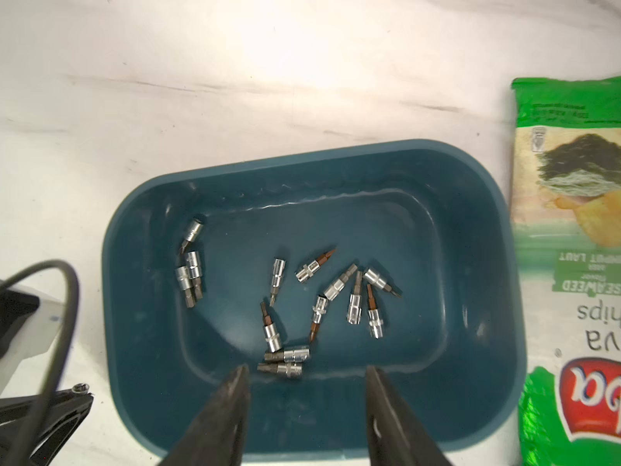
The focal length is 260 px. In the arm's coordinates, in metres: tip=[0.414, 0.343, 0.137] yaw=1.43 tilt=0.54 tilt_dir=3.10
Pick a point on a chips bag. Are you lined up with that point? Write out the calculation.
Chips bag: pixel (608, 202)
Going straight down, the gripper lands at: (318, 312)
Offset right in the picture ≈ 0.204 m
Offset up in the picture ≈ 0.078 m
Picture right, in the arm's axes = (cos(yaw), sin(yaw)) = (cos(1.43), sin(1.43)) = (0.140, 0.990)
Picture up, in the arm's axes = (-sin(yaw), cos(yaw)) = (-0.990, 0.140)
Move = offset right × picture right + offset up × picture up = 0.204 × (0.140, 0.990) + 0.078 × (-0.990, 0.140) = (-0.049, 0.213) m
Target = tip + move = (0.414, 0.343) + (-0.049, 0.213) = (0.365, 0.556) m
Length of the move = √((-0.049)² + 0.213²) = 0.219 m
Lined up (within 0.02 m)? 0.219 ≥ 0.02, so no
